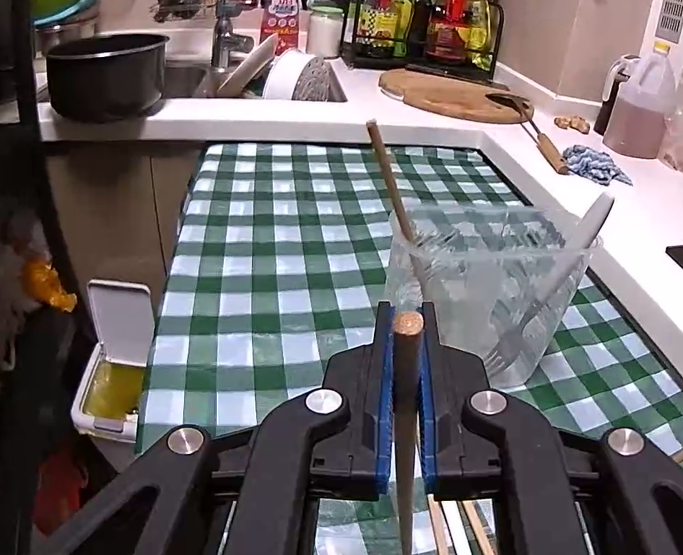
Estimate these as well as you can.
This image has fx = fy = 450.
Hey, which is nearer the camera, the white-handled fork at (588, 225) or the small white bin at (115, 355)?
The white-handled fork
Hey, which is nearer the camera, the checked tablecloth at (277, 254) or the sink at (189, 80)?
The checked tablecloth
Hey, which is nearer the camera, the spot at pixel (302, 351) or the spot at pixel (671, 76)?
The spot at pixel (302, 351)
Hey, which is nearer the camera, the spot at pixel (642, 78) or the spot at pixel (435, 0)?
The spot at pixel (642, 78)
Hey, which is nearer the camera, the spot at pixel (134, 298) or the spot at pixel (616, 285)?
The spot at pixel (616, 285)
camera to the spot at pixel (112, 327) distance pls
Answer in centimeters.
86.7cm
